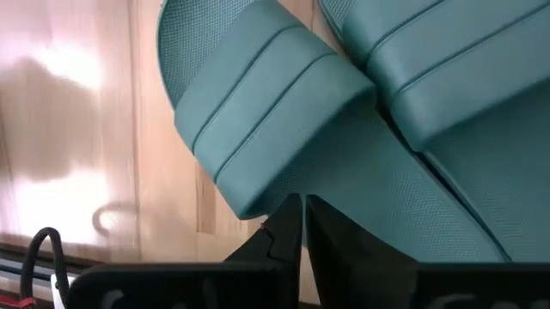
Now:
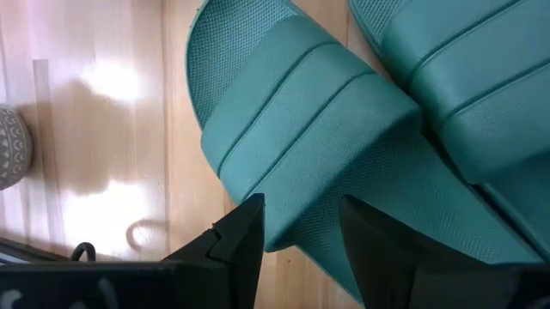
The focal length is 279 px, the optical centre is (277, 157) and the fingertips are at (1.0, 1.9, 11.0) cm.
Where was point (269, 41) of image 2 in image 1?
[241, 24]
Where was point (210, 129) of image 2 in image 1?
[184, 107]
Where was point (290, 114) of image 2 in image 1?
[261, 91]
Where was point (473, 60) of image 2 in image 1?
[417, 43]
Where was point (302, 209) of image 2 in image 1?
[271, 180]
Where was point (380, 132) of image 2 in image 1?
[340, 106]
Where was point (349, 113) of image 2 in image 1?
[313, 90]
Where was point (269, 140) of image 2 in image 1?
[241, 116]
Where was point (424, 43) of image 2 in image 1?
[378, 29]
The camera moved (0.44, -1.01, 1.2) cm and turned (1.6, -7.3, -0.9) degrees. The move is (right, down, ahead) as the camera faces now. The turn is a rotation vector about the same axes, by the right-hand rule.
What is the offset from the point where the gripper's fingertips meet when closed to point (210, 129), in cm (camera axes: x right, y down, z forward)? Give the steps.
Same point in image 1: (184, 107)
Lens distortion: small
Without the rotation = (184, 107) rotated by (-1.6, 7.3, 0.9) degrees = (223, 115)
Disparity in y = 115 - 129 = -14 px
Pixels from centre = 115 - 157 = -42 px
Depth = (focal length × move down - pixels from centre × move ahead) / disparity = (279 × (-1.01) - (-42) × 1.2) / (-14) = (-281.79 - (-50.4)) / (-14) = -231.39 / (-14) = 16.5 cm
Right of the camera = (x - centre x) × depth / focal length = (210 - 277) × 16.5 / 279 = -4.0 cm
Down from the camera = (y - centre y) × depth / focal length = (129 - 157) × 16.5 / 279 = -1.7 cm
Offset = (right, down, depth) - fingertips = (-4.0, -1.7, 16.5) - (1.0, 1.9, 11.0) = (-5.0, -3.6, 5.5) cm
Is that point where the fingertips would close? no
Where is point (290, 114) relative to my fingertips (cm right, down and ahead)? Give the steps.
Same point in image 1: (261, 91)
Lens distortion: small
Without the rotation = (261, 91) rotated by (-1.6, 7.3, 0.9) degrees = (298, 99)
Disparity in y = 99 - 114 = -15 px
Pixels from centre = 99 - 157 = -58 px
Depth = (focal length × move down - pixels from centre × move ahead) / disparity = (279 × (-1.01) - (-58) × 1.2) / (-15) = (-281.79 - (-69.6)) / (-15) = -212.19 / (-15) = 14.1 cm
Right of the camera = (x - centre x) × depth / focal length = (290 - 277) × 14.1 / 279 = 0.7 cm
Down from the camera = (y - centre y) × depth / focal length = (114 - 157) × 14.1 / 279 = -2.2 cm
Offset = (right, down, depth) - fingertips = (0.7, -2.2, 14.1) - (1.0, 1.9, 11.0) = (-0.3, -4.1, 3.1) cm
Is that point where the fingertips would close? no
